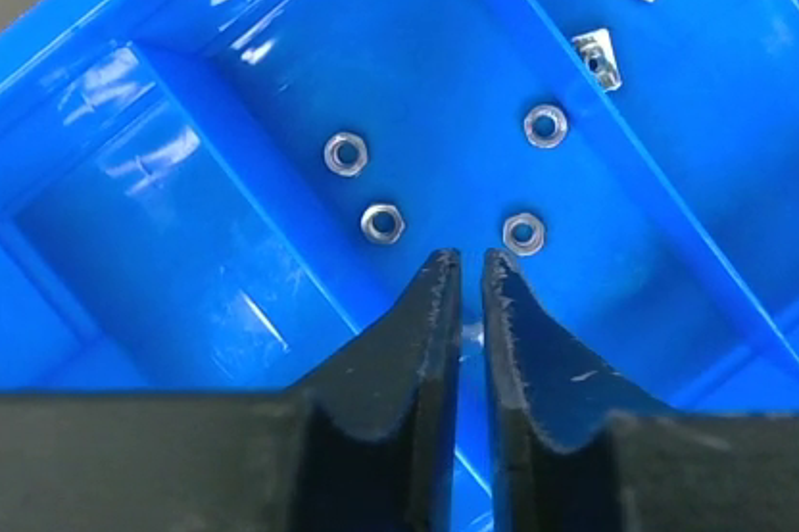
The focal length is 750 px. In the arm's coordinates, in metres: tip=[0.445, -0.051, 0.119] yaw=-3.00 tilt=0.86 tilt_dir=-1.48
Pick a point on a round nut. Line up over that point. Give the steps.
Round nut: at (521, 229)
Spot straight below the gripper: (455, 229)
Offset right in the picture ≈ 0.021 m
Offset up in the picture ≈ 0.000 m
Picture right, in the arm's axes = (cos(yaw), sin(yaw)) = (cos(-3.00), sin(-3.00)) = (-0.990, -0.141)
Picture up, in the arm's axes = (-sin(yaw), cos(yaw)) = (0.141, -0.990)
Move = offset right × picture right + offset up × picture up = 0.021 × (-0.990, -0.141) + 0.000 × (0.141, -0.990) = (-0.021, -0.003) m
Target = tip + move = (0.445, -0.051) + (-0.021, -0.003) = (0.424, -0.054) m
Length of the move = √((-0.021)² + (-0.003)²) = 0.021 m
Lined up before the move (within 0.02 m)? 0.021 ≥ 0.02, so no
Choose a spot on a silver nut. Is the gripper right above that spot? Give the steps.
Silver nut: at (346, 152)
Spot straight below the gripper: (455, 229)
Offset right in the picture ≈ -0.034 m
Offset up in the picture ≈ 0.025 m
Picture right, in the arm's axes = (cos(yaw), sin(yaw)) = (cos(-3.00), sin(-3.00)) = (-0.990, -0.141)
Picture up, in the arm's axes = (-sin(yaw), cos(yaw)) = (0.141, -0.990)
Move = offset right × picture right + offset up × picture up = -0.034 × (-0.990, -0.141) + 0.025 × (0.141, -0.990) = (0.037, -0.020) m
Target = tip + move = (0.445, -0.051) + (0.037, -0.020) = (0.482, -0.071) m
Length of the move = √(0.037² + (-0.020)²) = 0.042 m
Lined up (within 0.02 m)? 0.042 ≥ 0.02, so no
